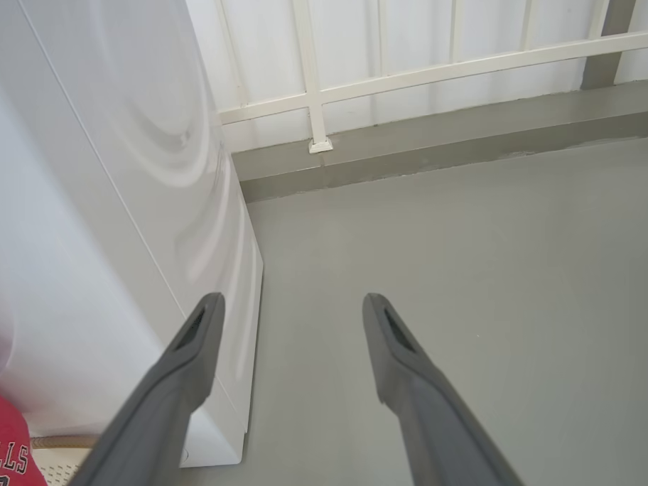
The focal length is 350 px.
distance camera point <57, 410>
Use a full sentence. The scene depth at point <57, 410> is 12.8 inches.
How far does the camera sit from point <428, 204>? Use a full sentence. The distance between the lens and point <428, 204> is 37.0 inches.
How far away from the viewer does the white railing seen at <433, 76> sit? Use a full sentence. The camera sees the white railing seen at <433, 76> at a depth of 43.5 inches.
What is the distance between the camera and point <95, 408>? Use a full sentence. The z-distance from the camera to point <95, 408> is 12.9 inches.
